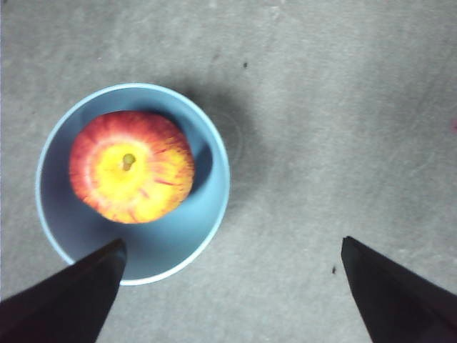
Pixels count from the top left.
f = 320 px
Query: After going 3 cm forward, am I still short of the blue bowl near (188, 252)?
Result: Yes
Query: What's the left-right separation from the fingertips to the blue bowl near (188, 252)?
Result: Roughly 2.8 cm to the left for the blue bowl near (188, 252).
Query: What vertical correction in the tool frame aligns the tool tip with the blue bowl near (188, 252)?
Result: Shift 4.3 cm down to line up.
